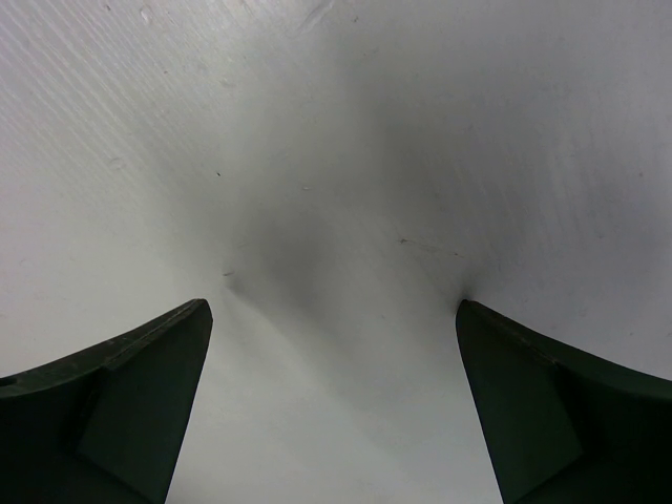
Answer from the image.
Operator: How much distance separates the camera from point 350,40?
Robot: 10.1 centimeters
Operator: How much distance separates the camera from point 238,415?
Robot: 22.1 centimeters
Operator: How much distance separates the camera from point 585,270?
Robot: 13.0 centimeters
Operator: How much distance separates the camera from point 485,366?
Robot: 12.0 centimeters
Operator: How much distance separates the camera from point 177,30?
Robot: 10.6 centimeters
